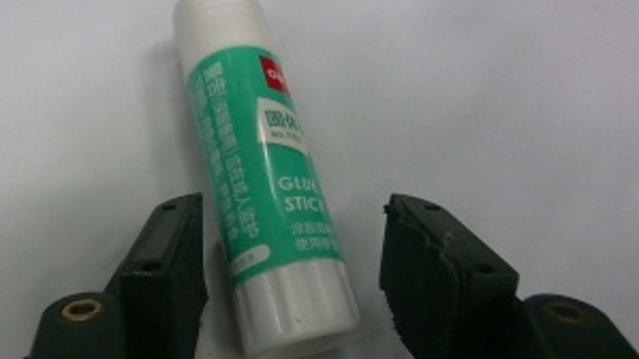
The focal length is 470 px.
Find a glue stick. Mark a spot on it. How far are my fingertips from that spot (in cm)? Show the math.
Where the fingertips would meet: at (291, 247), depth ≈ 11.4 cm
Glue stick: at (298, 310), depth ≈ 8.7 cm
Forward = object depth - fingertip depth = 8.7 - 11.4 = -2.7 cm
Right of the fingertips ≈ -0.1 cm
Down from the fingertips ≈ 1.0 cm
Straight-line distance = sqrt(forward^2 + right^2 + down^2) = sqrt((-2.7)^2 + (-0.1)^2 + 1.0^2) = 2.9 cm
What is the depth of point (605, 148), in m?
0.151
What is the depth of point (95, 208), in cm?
11.5
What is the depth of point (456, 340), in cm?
7.2
